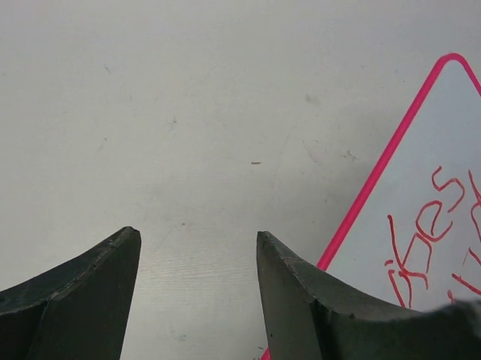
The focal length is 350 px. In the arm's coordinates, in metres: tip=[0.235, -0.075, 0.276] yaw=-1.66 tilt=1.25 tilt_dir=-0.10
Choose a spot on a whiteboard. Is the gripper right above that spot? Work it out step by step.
Whiteboard: at (441, 241)
Spot straight below the gripper: (198, 295)
Error right in the picture ≈ 0.200 m
Error up in the picture ≈ 0.033 m
Picture right, in the arm's axes = (cos(yaw), sin(yaw)) = (cos(-1.66), sin(-1.66)) = (-0.089, -0.996)
Picture up, in the arm's axes = (-sin(yaw), cos(yaw)) = (0.996, -0.089)
Move = error right × picture right + error up × picture up = 0.200 × (-0.089, -0.996) + 0.033 × (0.996, -0.089) = (0.015, -0.202) m
Target = tip + move = (0.235, -0.075) + (0.015, -0.202) = (0.250, -0.277) m
Length of the move = √(0.015² + (-0.202)²) = 0.203 m
Lined up (within 0.02 m)? 0.203 ≥ 0.02, so no
